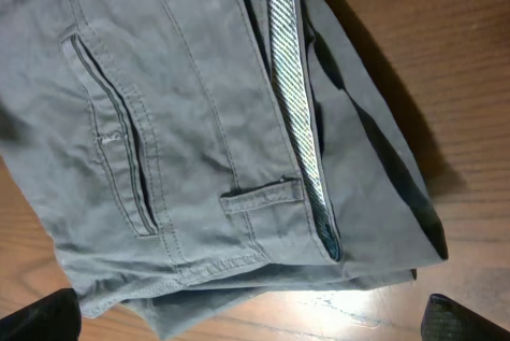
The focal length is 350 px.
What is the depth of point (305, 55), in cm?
16.7
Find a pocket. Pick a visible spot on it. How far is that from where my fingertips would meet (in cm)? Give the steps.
Where the fingertips would meet: at (250, 320), depth ≈ 9.5 cm
Pocket: at (117, 135), depth ≈ 22.5 cm
Forward = object depth − fingertip depth = 22.5 − 9.5 = 13.0 cm
Right of the fingertips ≈ -8.6 cm
Down from the fingertips ≈ -7.2 cm
Total distance = √(forward² + right² + down²) = √(13.0² + (-8.6)² + (-7.2)²) = 17.2 cm
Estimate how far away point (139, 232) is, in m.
0.236
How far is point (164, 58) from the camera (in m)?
0.199
